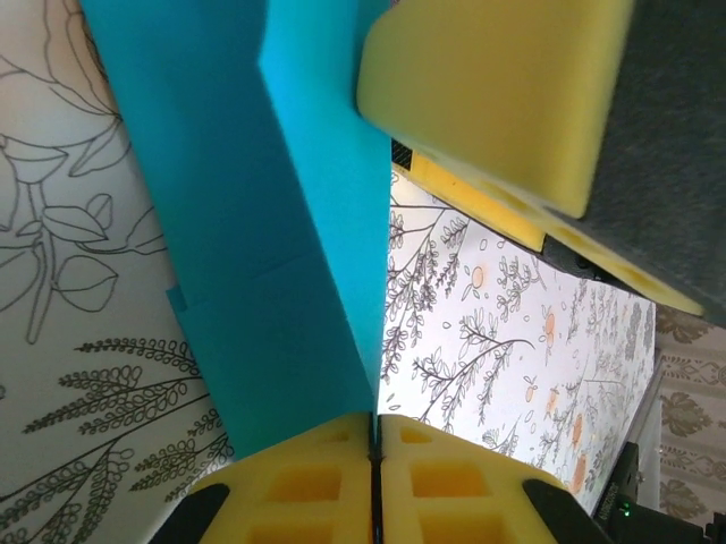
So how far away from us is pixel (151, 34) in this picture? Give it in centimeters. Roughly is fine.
It's about 7 centimeters away.
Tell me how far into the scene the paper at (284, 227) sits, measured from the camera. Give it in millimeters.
Around 76 millimeters.
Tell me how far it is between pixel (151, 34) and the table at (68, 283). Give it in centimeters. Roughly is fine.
I get 4 centimeters.
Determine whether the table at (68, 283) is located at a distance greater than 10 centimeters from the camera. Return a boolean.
False
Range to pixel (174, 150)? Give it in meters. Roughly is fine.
Pixel (174, 150) sits about 0.07 meters away.
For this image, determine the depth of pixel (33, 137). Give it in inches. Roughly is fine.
3 inches from the camera.
